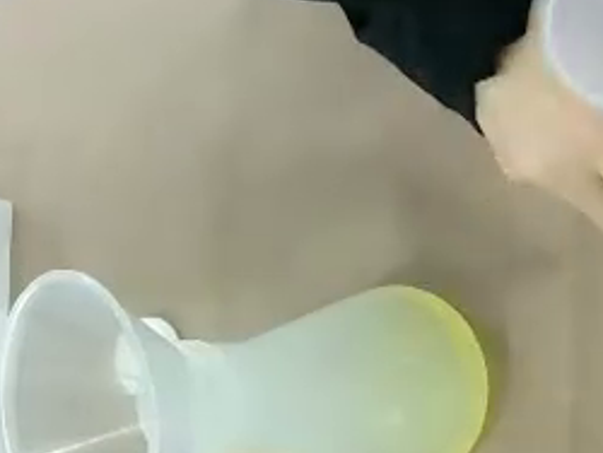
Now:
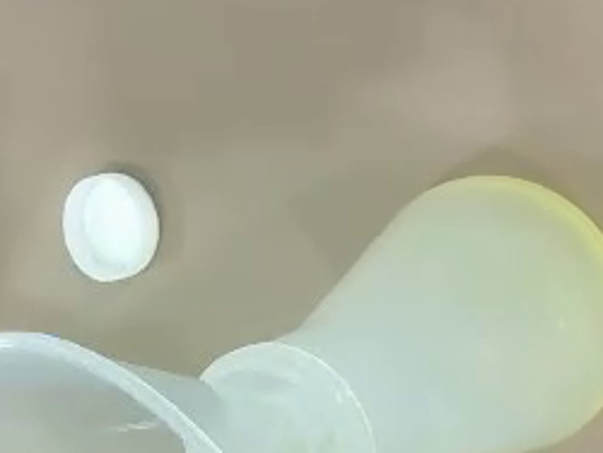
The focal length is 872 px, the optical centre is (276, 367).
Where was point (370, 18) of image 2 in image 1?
[321, 190]
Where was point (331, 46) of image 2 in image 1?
[297, 213]
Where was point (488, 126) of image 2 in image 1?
[399, 256]
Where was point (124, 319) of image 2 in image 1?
hidden
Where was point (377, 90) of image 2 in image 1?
[327, 240]
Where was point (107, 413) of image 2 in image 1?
[89, 371]
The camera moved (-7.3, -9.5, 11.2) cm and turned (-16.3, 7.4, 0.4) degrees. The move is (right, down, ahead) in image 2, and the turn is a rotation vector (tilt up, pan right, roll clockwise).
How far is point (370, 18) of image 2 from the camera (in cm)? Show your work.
In image 1: (321, 190)
Lens distortion: too large to triangulate
Depth by eye ≈ 32.9 cm
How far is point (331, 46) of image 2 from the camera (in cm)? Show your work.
In image 1: (297, 213)
Lens distortion: too large to triangulate
Depth by eye ≈ 34.1 cm
